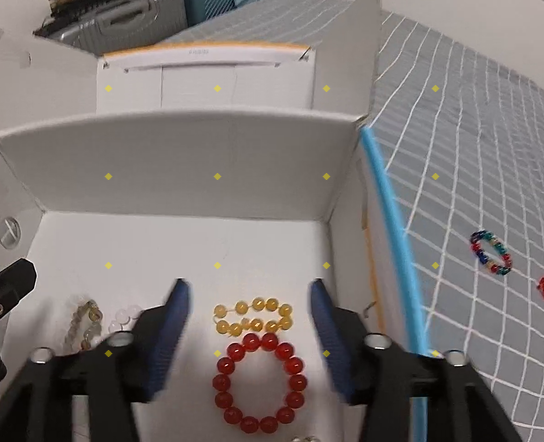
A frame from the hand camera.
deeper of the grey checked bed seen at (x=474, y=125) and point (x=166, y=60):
The grey checked bed seen at (x=474, y=125)
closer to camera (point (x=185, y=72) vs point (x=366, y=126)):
Point (x=366, y=126)
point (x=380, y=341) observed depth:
8 cm
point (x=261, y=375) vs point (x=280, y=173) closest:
Point (x=261, y=375)
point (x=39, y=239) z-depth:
23 cm
